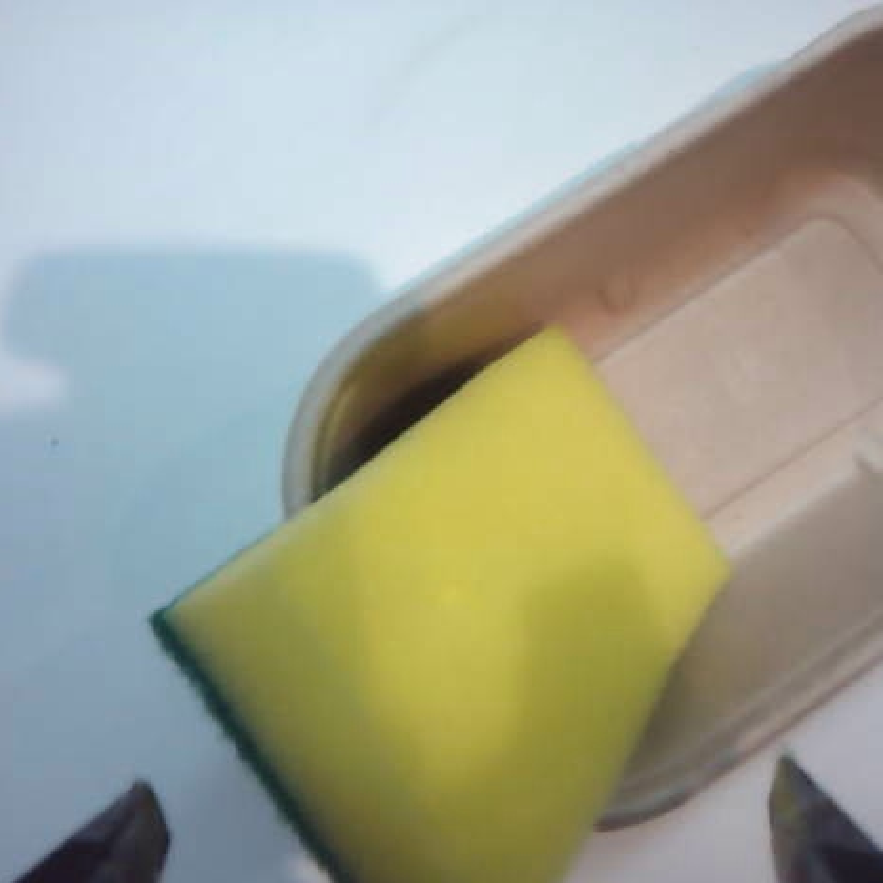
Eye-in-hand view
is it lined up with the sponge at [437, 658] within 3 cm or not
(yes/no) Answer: Yes.
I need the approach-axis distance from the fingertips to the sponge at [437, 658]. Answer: Estimated 4.1 cm.
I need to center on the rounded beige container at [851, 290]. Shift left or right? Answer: Right, I think.
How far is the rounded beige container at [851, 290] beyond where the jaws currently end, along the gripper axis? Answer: Something like 15.7 cm.
